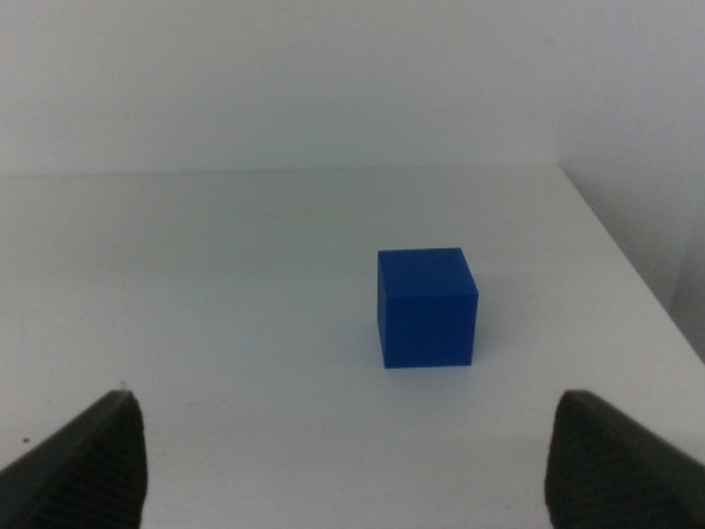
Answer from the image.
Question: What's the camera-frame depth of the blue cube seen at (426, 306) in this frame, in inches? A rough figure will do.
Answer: It's about 14 inches away.

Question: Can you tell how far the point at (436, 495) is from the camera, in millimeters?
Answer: 310 millimeters, roughly.

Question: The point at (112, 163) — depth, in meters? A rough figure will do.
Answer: It's about 0.62 meters away.

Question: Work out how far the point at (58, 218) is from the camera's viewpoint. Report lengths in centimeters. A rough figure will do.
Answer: About 55 centimeters from the camera.

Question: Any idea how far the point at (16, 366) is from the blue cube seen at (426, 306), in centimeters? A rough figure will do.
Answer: I'd say 24 centimeters.

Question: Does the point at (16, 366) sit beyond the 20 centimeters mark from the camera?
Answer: Yes

